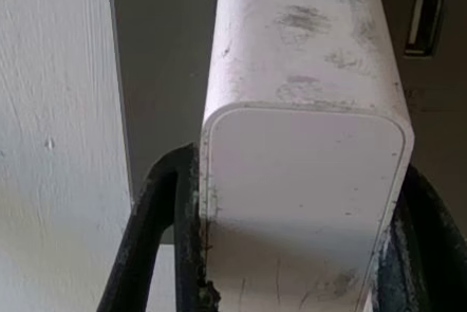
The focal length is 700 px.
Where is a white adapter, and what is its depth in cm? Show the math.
Location: (304, 136)
Edges: (200, 142), (408, 161)
Apparent size = √((408 − 200)² + (161 − 142)²) = 209 px
Real size ≈ 3.0 cm
Distance = focal length × real size ÷ apparent size = 700 × 3.0 ÷ 209 = 10.0 cm
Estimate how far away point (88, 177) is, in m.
0.17
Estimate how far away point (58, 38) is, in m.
0.14
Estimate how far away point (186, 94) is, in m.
0.14
